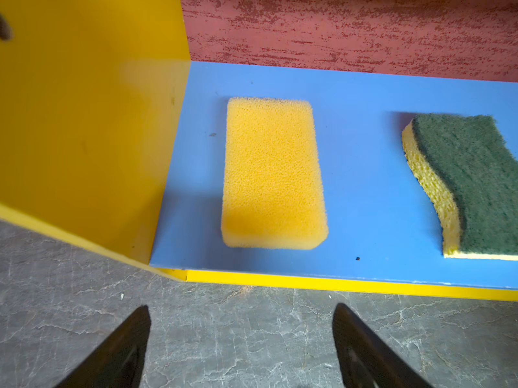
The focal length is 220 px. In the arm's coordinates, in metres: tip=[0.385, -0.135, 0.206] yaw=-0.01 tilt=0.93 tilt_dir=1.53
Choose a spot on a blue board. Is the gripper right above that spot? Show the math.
Blue board: pixel (382, 219)
Going straight down, the gripper lands at: (235, 311)
Error right in the image ≈ 0.113 m
Error up in the image ≈ 0.060 m
Image right, in the arm's axes = (cos(yaw), sin(yaw)) = (cos(-0.01), sin(-0.01)) = (1.000, -0.010)
Image up, in the arm's axes = (-sin(yaw), cos(yaw)) = (0.010, 1.000)
Move = error right × image right + error up × image up = 0.113 × (1.000, -0.010) + 0.060 × (0.010, 1.000) = (0.114, 0.059) m
Goal = tip + move = (0.385, -0.135) + (0.114, 0.059) = (0.499, -0.076) m
Length of the move = √(0.114² + 0.059²) = 0.128 m
Lined up (within 0.02 m)? 0.128 ≥ 0.02, so no
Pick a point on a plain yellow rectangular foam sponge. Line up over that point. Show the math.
Plain yellow rectangular foam sponge: pixel (272, 201)
Going straight down, the gripper lands at: (235, 311)
Error right in the image ≈ 0.022 m
Error up in the image ≈ 0.062 m
Image right, in the arm's axes = (cos(yaw), sin(yaw)) = (cos(-0.01), sin(-0.01)) = (1.000, -0.010)
Image up, in the arm's axes = (-sin(yaw), cos(yaw)) = (0.010, 1.000)
Move = error right × image right + error up × image up = 0.022 × (1.000, -0.010) + 0.062 × (0.010, 1.000) = (0.023, 0.062) m
Goal = tip + move = (0.385, -0.135) + (0.023, 0.062) = (0.408, -0.073) m
Length of the move = √(0.023² + 0.062²) = 0.066 m
Lined up to begin with (within 0.02 m)? 0.066 ≥ 0.02, so no
